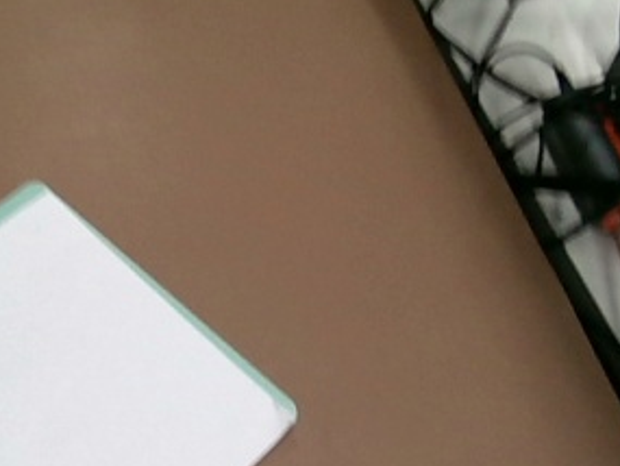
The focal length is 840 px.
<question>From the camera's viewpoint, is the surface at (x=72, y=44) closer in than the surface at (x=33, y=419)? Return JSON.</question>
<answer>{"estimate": false}</answer>
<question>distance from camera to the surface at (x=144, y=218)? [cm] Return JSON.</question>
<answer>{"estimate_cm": 50.9}</answer>
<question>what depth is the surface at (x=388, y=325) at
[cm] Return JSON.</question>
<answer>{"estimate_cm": 48.7}</answer>
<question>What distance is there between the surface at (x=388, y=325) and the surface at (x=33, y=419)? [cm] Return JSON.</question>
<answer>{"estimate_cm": 20.4}</answer>
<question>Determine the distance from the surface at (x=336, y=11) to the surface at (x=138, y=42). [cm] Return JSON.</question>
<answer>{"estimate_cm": 14.4}</answer>
